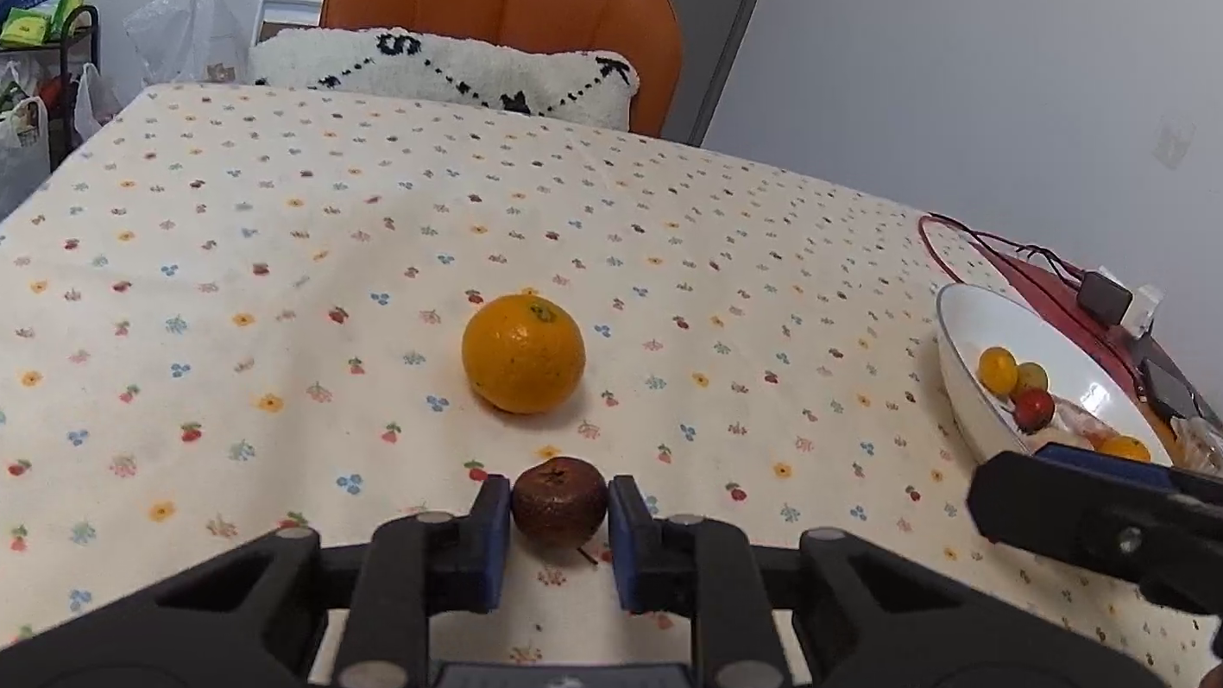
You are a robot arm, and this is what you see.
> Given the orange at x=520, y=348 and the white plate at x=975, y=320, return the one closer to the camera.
The orange
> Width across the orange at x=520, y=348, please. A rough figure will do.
About 4cm
